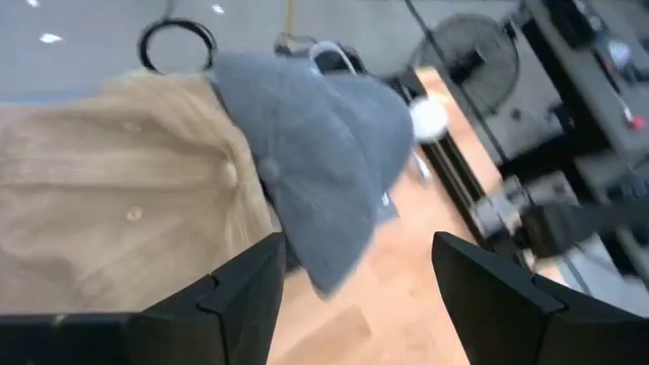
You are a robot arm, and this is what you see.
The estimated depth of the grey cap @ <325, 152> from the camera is 8.9 inches.
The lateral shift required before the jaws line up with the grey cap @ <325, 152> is 0.5 inches to the left.
